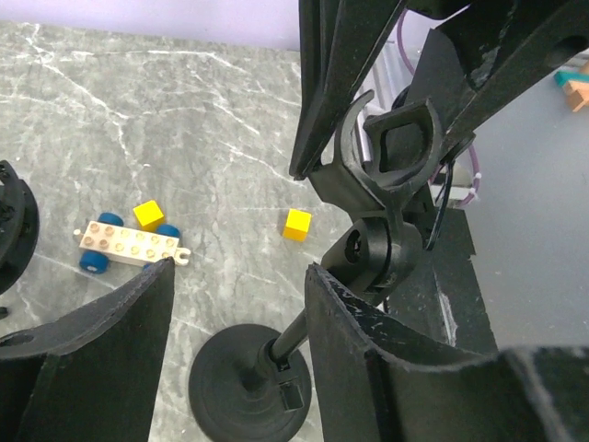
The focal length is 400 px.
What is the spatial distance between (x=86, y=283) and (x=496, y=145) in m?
0.59

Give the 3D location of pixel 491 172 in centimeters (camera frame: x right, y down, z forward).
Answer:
(27.5, -6.8, 58.6)

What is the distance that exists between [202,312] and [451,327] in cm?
26.8

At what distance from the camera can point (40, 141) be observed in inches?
18.40

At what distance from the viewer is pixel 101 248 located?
0.38m

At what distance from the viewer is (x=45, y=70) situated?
530mm

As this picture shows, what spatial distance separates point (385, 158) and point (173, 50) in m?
0.54

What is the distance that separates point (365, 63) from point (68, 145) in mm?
468

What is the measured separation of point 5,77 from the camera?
50.9 cm

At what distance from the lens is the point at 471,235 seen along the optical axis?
0.52 m

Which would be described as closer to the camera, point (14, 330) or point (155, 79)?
point (14, 330)

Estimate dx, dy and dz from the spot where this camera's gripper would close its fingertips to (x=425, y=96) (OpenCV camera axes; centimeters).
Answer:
(6.9, -6.5, 0.6)

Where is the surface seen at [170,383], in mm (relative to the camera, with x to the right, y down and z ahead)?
(-116, 152, 360)

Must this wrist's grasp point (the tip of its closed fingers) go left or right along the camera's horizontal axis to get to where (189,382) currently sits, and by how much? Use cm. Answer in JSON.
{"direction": "left", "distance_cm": 7.8}

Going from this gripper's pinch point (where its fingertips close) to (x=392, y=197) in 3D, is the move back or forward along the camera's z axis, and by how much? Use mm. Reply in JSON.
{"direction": "back", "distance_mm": 22}

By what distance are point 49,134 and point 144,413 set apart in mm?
486

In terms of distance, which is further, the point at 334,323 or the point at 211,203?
the point at 211,203

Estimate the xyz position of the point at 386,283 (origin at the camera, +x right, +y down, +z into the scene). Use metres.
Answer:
(0.028, 0.019, 0.124)

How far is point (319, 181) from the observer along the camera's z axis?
0.15 meters

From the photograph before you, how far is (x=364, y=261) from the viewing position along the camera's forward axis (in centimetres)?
12.2

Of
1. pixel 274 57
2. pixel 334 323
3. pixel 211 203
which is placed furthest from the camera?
pixel 274 57

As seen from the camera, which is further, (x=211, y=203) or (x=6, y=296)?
(x=211, y=203)

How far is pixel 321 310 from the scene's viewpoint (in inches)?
4.43

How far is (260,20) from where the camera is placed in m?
0.64

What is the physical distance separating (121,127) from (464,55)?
468mm

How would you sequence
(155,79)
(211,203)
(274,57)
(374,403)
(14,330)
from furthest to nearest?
(274,57) > (155,79) > (211,203) > (14,330) > (374,403)

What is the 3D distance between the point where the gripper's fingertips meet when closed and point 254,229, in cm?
31.7
